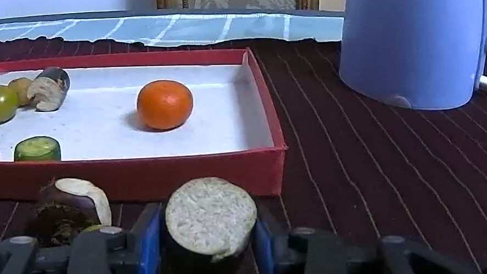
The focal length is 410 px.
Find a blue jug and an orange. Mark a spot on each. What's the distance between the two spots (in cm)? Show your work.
Blue jug: at (419, 33), depth ≈ 31.6 cm
Orange: at (163, 102), depth ≈ 30.0 cm
Difference in the image plane ≈ 22.3 cm
Depth difference = 31.6 - 30.0 = 1.6 cm
Distance = sqrt(difference in the image plane^2 + depth difference^2) = sqrt(22.3^2 + 1.6^2) = 22.4 cm
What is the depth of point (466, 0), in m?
0.300
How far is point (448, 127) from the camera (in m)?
0.298
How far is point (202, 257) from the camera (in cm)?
11.7
